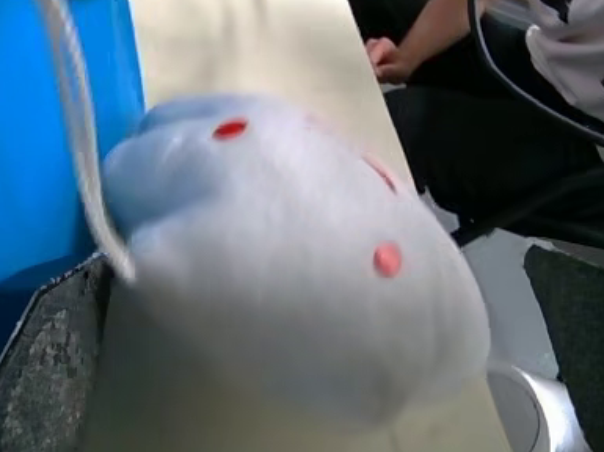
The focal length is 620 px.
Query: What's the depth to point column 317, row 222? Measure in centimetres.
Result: 9.1 cm.
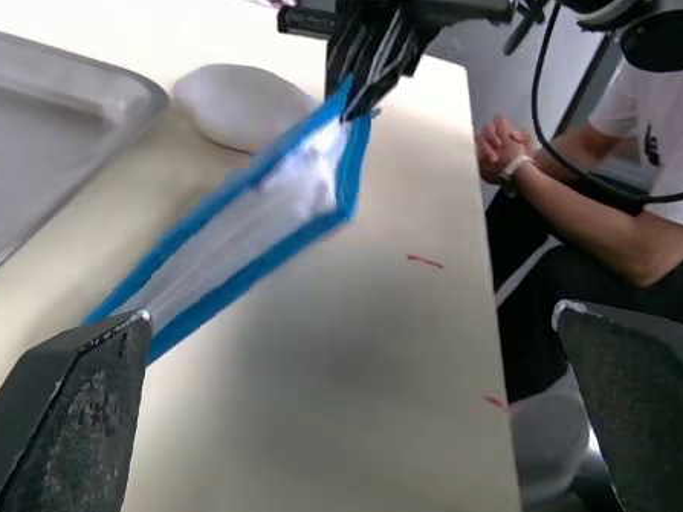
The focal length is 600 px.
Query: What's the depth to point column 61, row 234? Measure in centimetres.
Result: 25.4 cm.
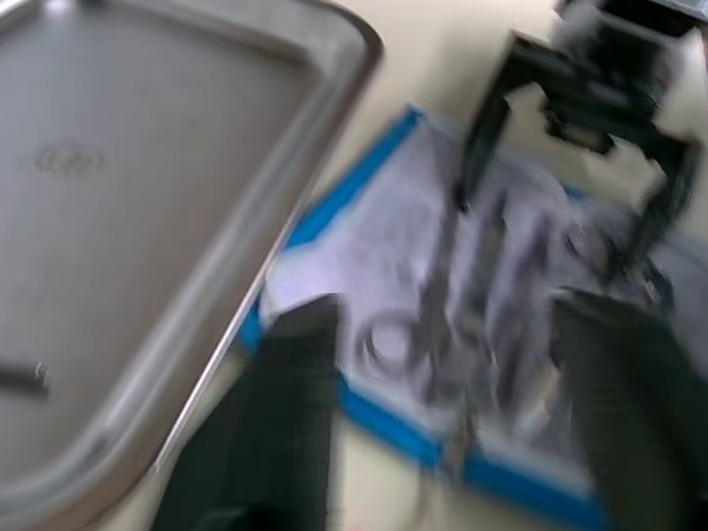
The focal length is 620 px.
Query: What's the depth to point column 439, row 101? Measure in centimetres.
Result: 34.2 cm.
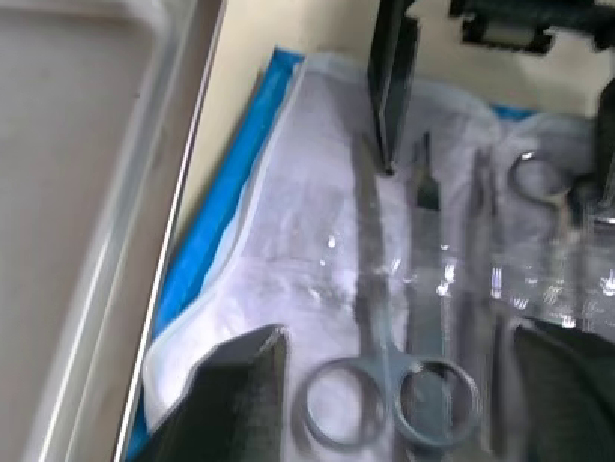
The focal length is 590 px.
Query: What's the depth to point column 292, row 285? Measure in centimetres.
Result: 17.7 cm.
